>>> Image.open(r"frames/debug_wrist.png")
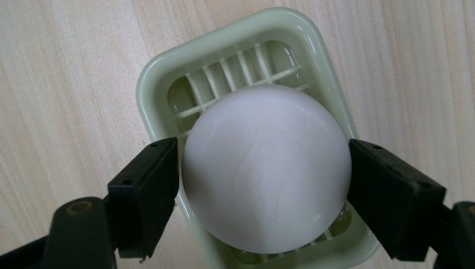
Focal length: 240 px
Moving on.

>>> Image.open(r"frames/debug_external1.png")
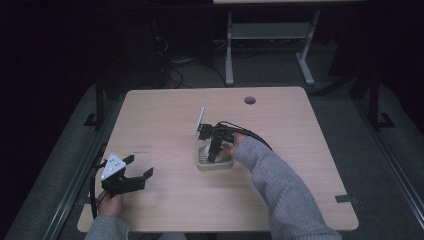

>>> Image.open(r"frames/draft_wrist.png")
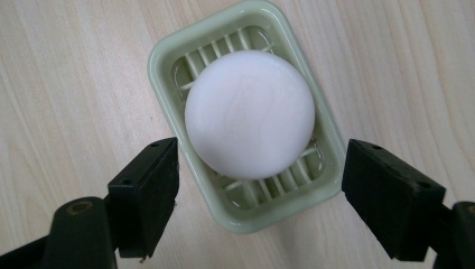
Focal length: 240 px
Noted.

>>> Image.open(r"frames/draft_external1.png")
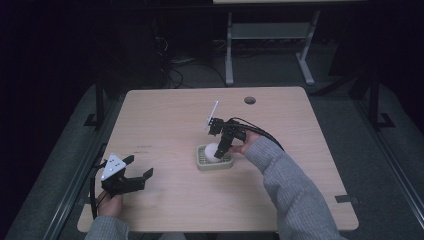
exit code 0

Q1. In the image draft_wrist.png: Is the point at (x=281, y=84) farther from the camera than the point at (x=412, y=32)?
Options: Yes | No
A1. No

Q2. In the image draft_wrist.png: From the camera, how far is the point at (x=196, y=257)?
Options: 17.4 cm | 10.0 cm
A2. 17.4 cm

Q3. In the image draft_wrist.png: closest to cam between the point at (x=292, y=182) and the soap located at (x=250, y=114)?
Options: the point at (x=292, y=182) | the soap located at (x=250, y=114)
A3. the soap located at (x=250, y=114)

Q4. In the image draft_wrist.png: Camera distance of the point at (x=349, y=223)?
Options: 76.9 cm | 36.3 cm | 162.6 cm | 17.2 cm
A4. 17.2 cm

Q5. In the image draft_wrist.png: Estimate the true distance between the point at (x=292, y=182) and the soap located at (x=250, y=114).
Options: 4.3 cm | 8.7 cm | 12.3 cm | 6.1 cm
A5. 6.1 cm

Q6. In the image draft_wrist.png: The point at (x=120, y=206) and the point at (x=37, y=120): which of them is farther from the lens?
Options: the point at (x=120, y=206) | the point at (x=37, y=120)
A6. the point at (x=37, y=120)

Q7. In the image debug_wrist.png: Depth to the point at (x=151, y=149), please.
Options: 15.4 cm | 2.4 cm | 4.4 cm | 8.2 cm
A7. 8.2 cm

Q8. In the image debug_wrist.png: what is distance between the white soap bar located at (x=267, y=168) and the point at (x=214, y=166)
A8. 1.5 cm

